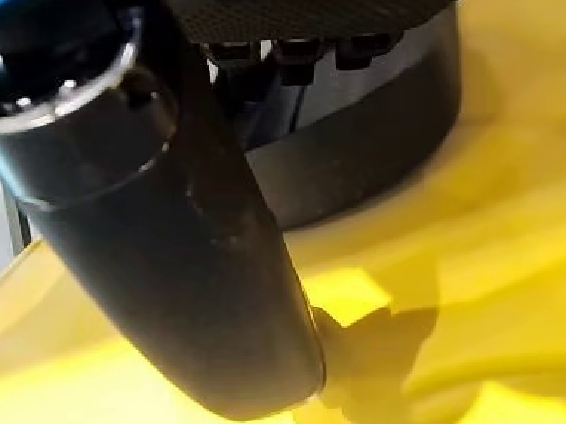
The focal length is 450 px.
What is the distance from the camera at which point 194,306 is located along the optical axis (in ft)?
0.219

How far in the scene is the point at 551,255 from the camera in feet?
0.390

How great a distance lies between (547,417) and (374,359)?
0.040m

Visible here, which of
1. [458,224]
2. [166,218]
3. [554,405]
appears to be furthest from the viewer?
[458,224]

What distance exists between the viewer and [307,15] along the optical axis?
0.217 ft

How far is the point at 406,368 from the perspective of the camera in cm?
11.5

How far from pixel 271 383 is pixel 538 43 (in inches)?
6.75

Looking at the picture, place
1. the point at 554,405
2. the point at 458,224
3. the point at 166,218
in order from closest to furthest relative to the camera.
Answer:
1. the point at 166,218
2. the point at 554,405
3. the point at 458,224

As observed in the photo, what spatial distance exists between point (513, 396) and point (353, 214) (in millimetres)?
77

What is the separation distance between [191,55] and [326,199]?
10.4cm

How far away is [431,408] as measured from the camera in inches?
4.15

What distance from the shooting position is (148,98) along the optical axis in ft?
0.174

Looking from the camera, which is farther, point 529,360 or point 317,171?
point 317,171

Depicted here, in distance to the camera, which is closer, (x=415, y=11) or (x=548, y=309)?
(x=415, y=11)

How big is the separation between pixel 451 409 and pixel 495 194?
0.220 ft

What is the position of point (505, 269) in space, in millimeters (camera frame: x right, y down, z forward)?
(58, 15, 122)

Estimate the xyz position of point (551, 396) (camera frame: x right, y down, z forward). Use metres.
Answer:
(0.055, 0.038, 0.097)

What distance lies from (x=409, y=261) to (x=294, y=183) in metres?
0.046

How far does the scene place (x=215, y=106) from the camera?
65 millimetres

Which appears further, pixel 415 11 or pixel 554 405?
pixel 554 405

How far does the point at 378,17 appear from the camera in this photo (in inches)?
2.68

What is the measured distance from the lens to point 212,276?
0.215 feet

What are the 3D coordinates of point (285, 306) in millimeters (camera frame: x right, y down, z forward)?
(0, 17, 80)
